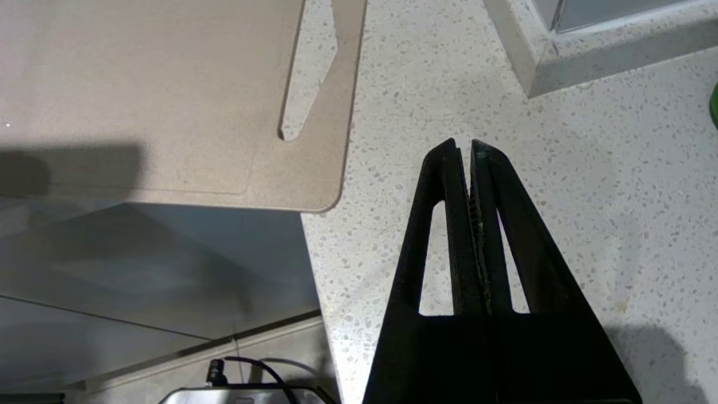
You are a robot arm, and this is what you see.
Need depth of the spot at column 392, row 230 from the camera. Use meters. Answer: 0.331 m.
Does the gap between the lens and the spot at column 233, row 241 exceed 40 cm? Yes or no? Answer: Yes.
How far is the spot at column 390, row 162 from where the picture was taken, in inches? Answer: 13.6 in.
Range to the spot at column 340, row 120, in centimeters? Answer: 36.0 cm.
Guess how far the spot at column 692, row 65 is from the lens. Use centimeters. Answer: 34.2 cm.
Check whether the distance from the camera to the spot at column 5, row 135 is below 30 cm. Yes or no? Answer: No.
